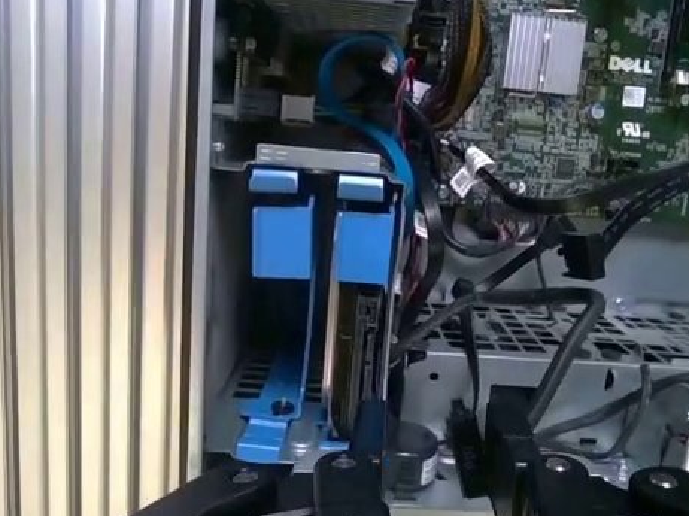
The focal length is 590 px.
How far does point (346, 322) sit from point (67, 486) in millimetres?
291

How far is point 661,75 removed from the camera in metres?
0.33

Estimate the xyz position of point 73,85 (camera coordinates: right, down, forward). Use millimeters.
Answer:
(-159, -102, 356)

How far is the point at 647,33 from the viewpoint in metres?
0.32

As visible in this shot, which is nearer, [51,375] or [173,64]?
[173,64]

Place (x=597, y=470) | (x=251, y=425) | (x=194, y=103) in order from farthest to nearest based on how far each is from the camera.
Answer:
(x=597, y=470), (x=251, y=425), (x=194, y=103)

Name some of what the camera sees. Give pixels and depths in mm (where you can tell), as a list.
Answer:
- black wire [554,296]
- board [643,85]: 329 mm
- perforated cage [658,325]: 353 mm

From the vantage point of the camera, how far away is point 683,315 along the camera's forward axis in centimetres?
37.2

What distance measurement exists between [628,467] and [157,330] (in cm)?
28.4

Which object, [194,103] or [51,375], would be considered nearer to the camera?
[194,103]

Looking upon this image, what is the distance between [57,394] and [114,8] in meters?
0.24

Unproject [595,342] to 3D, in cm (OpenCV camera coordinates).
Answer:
(13.8, 4.6, 31.4)

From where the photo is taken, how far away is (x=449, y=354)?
285 millimetres

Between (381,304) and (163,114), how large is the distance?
0.688 feet

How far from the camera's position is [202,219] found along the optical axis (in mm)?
201

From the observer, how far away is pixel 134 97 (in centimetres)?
35.8

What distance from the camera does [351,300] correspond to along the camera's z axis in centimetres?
22.5

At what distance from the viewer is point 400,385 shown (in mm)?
287
